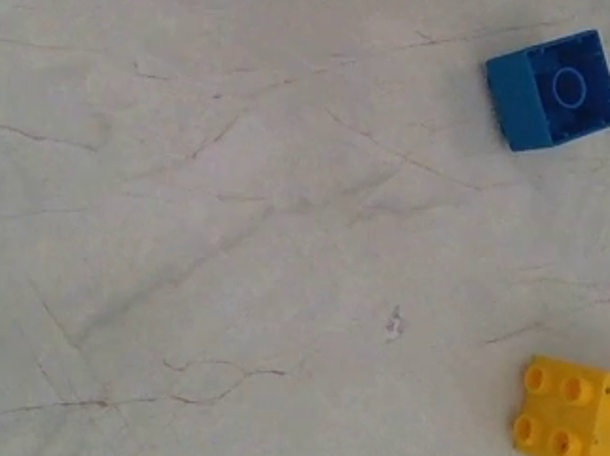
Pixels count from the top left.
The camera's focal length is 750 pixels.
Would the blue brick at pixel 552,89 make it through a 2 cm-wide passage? No.
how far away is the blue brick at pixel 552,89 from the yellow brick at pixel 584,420 That's roughly 10.0 cm.
